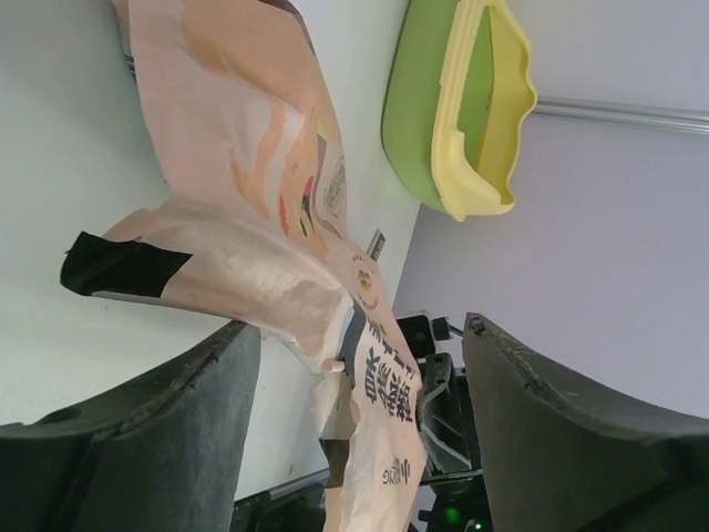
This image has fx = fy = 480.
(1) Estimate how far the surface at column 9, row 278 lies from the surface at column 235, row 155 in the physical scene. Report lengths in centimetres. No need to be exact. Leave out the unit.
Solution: 12
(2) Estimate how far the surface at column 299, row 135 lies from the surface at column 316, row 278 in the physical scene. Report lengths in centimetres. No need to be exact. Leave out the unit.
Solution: 7
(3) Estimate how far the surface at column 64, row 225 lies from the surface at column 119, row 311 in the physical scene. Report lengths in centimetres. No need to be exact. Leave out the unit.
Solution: 6
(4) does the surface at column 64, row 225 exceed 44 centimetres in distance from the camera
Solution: No
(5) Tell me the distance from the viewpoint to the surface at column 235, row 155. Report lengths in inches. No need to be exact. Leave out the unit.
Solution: 6
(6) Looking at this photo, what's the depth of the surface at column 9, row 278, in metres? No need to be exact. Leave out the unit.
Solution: 0.20
